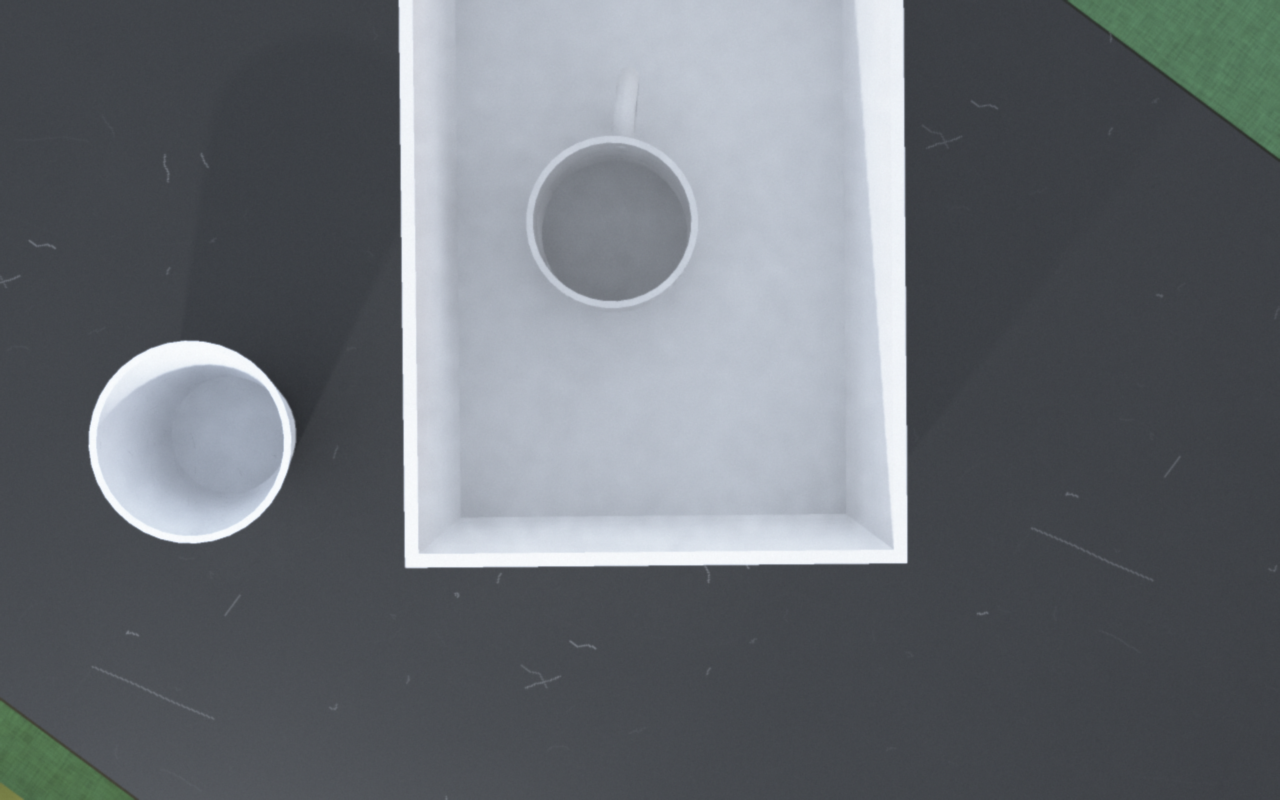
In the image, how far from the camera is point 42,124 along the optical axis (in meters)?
1.144

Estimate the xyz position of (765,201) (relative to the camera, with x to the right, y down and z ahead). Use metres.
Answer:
(0.062, -0.097, 1.141)

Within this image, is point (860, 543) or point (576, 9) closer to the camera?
point (860, 543)

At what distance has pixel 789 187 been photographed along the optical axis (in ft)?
3.743

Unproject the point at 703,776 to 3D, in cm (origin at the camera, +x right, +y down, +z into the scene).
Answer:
(3.1, 18.6, 114.9)

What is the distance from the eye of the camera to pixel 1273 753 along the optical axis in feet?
3.768

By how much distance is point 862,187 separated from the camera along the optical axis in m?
1.045

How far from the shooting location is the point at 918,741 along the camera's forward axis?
1149mm

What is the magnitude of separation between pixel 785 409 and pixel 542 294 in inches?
5.20

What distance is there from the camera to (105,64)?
1143mm

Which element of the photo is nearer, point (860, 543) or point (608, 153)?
point (860, 543)

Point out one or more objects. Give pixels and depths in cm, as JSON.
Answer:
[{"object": "mug", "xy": [613, 216], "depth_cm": 113.7}]

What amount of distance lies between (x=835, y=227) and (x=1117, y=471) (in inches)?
7.24

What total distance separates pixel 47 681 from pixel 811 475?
1.281 feet

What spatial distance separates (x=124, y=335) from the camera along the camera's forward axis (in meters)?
1.145

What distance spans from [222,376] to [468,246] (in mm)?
136

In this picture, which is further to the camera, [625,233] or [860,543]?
[625,233]

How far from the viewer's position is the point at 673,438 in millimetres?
1143
